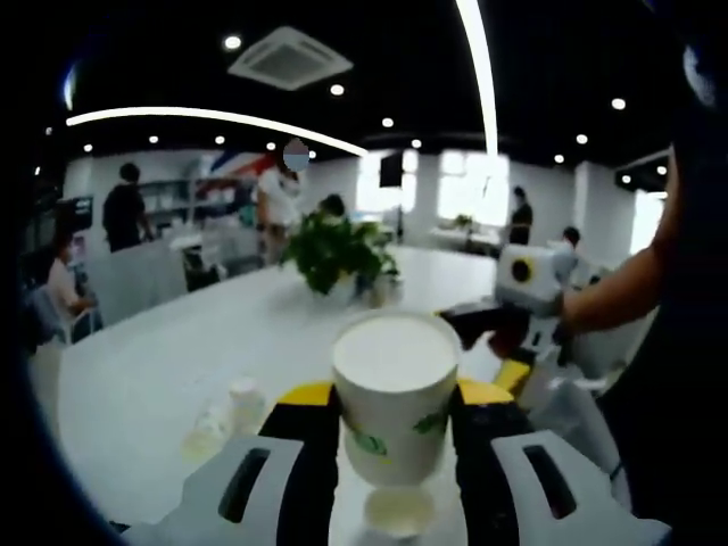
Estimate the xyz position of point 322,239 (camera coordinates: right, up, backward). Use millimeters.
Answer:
(-203, 125, -722)

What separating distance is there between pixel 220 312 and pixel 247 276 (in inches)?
16.76

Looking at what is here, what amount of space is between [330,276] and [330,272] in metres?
0.016

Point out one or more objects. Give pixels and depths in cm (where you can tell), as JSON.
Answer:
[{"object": "crumpled clear wrapper", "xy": [225, 415]}, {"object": "paper cup", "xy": [395, 393], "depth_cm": 7.3}, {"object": "potted plant", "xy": [336, 253], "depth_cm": 72.4}]

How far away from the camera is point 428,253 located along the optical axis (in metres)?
1.880

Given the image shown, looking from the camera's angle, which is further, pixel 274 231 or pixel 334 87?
pixel 334 87

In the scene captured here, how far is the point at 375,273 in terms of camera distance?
808 mm

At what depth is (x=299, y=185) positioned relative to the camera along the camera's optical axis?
152.0 centimetres

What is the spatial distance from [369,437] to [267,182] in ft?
5.401

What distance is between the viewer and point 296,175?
147.9 centimetres

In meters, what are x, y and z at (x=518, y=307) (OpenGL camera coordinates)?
(0.137, -0.029, -0.231)

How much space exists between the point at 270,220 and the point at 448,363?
1.617 meters

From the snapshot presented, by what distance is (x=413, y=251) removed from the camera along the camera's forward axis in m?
1.886

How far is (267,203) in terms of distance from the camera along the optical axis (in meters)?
1.397

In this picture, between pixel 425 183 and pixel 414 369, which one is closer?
pixel 414 369

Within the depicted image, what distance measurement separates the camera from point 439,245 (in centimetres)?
360.7

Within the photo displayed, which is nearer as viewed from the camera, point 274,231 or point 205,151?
point 274,231

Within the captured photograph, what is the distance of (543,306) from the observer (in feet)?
0.673
